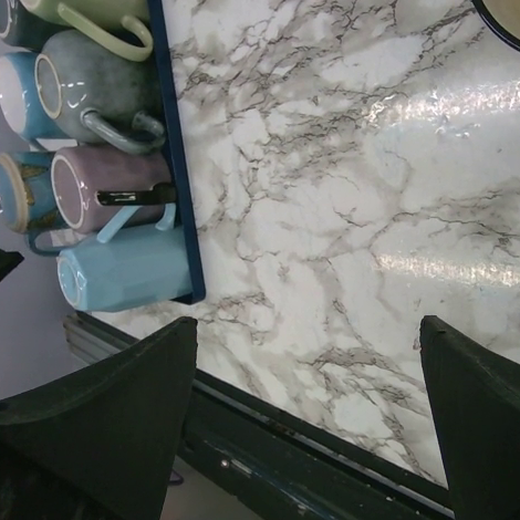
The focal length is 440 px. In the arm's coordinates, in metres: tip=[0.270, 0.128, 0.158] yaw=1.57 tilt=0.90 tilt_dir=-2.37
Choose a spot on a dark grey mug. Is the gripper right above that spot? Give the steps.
Dark grey mug: at (20, 28)
Where the gripper would land: (476, 248)
Gap right in the image: about -0.405 m
Gap up in the image: about 0.168 m
Image right, in the arm's axes = (cos(yaw), sin(yaw)) = (cos(1.57), sin(1.57)) = (0.001, 1.000)
Image up, in the arm's axes = (-sin(yaw), cos(yaw)) = (-1.000, 0.001)
Move = gap right * image right + gap up * image up = -0.405 * (0.001, 1.000) + 0.168 * (-1.000, 0.001) = (-0.168, -0.405) m
Target = tip + move = (0.270, 0.128) + (-0.168, -0.405) = (0.102, -0.277) m
Length of the move = sqrt((-0.168)^2 + (-0.405)^2) = 0.438 m
Lined up (within 0.02 m)? 0.438 >= 0.02, so no
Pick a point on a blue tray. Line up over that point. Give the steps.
Blue tray: at (173, 149)
Where the gripper would land: (476, 248)
Gap right in the image: about -0.293 m
Gap up in the image: about 0.058 m
Image right, in the arm's axes = (cos(yaw), sin(yaw)) = (cos(1.57), sin(1.57)) = (0.001, 1.000)
Image up, in the arm's axes = (-sin(yaw), cos(yaw)) = (-1.000, 0.001)
Move = gap right * image right + gap up * image up = -0.293 * (0.001, 1.000) + 0.058 * (-1.000, 0.001) = (-0.058, -0.293) m
Target = tip + move = (0.270, 0.128) + (-0.058, -0.293) = (0.212, -0.165) m
Length of the move = sqrt((-0.058)^2 + (-0.293)^2) = 0.299 m
Lined up before the move (within 0.02 m)? 0.299 >= 0.02, so no
